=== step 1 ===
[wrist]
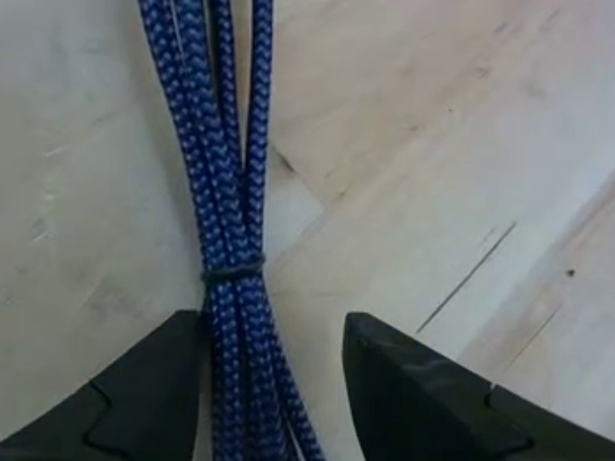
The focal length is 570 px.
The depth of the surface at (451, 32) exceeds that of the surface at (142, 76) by 1.0 inches.
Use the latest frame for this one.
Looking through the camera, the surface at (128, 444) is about 2.2 inches away.
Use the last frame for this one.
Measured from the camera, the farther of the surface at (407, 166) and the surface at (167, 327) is the surface at (407, 166).
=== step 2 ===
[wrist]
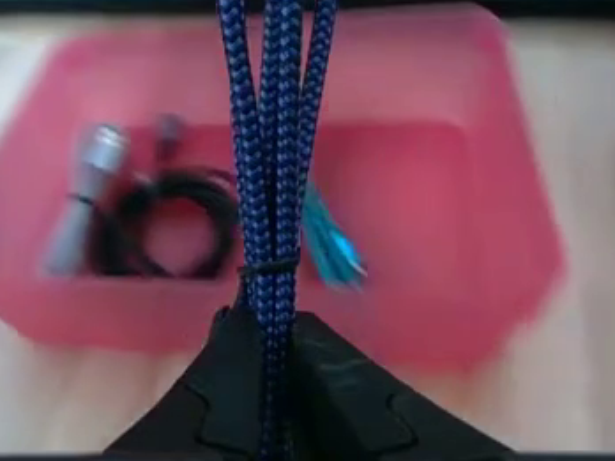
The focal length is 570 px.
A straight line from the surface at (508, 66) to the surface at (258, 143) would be 8.9 inches long.
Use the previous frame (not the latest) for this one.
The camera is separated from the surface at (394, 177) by 4.5 inches.
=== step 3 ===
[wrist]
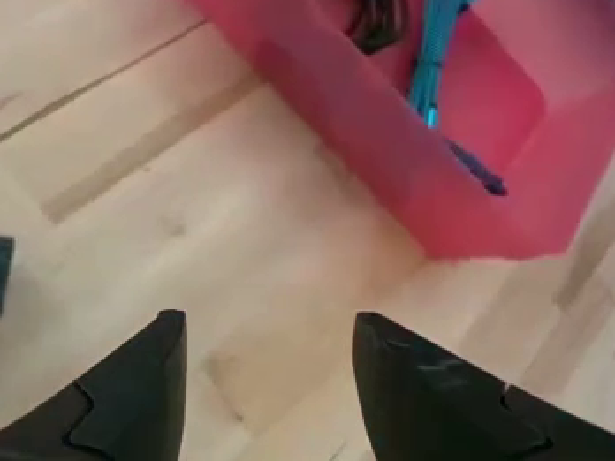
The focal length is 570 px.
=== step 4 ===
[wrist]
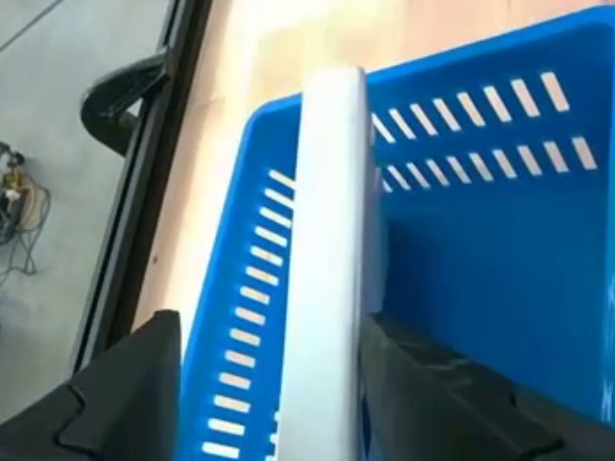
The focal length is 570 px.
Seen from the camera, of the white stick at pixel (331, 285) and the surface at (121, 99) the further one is the surface at (121, 99).
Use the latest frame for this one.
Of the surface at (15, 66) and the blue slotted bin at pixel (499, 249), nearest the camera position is the blue slotted bin at pixel (499, 249).
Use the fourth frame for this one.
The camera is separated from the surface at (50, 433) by 2.3 inches.
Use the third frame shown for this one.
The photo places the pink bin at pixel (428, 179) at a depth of 11.4 inches.
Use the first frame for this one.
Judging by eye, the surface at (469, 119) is 4.8 inches from the camera.
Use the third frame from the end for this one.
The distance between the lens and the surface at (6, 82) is 16.8 inches.
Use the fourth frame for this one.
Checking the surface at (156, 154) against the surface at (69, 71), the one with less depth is the surface at (156, 154).
